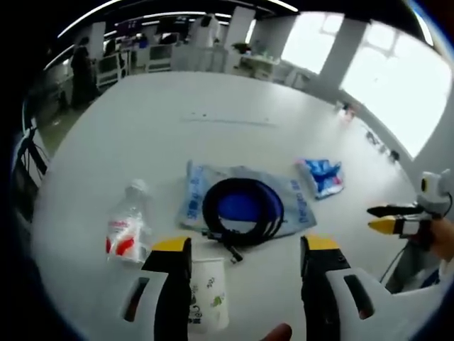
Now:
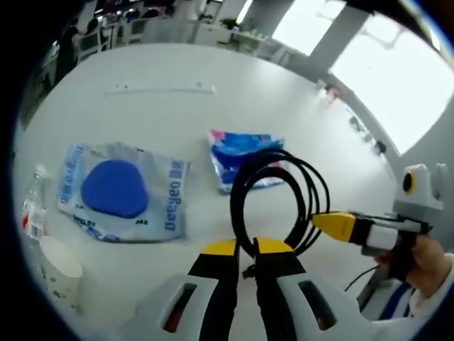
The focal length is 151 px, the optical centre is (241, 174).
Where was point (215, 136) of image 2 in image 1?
[301, 162]
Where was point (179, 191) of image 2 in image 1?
[303, 198]
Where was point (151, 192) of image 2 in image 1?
[284, 201]
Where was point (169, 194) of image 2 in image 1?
[297, 200]
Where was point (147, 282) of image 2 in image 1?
[290, 265]
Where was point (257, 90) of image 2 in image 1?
[303, 122]
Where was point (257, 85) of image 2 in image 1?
[301, 117]
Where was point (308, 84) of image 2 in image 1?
[328, 107]
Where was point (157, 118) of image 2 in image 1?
[254, 148]
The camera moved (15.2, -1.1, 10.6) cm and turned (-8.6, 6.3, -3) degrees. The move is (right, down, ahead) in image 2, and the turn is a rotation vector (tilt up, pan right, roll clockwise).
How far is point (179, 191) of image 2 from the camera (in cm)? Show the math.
In image 1: (303, 198)
Lens distortion: too large to triangulate
Depth by eye ≈ 16.2 cm
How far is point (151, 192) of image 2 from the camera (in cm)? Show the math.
In image 1: (284, 201)
Lens distortion: too large to triangulate
Depth by eye ≈ 16.0 cm
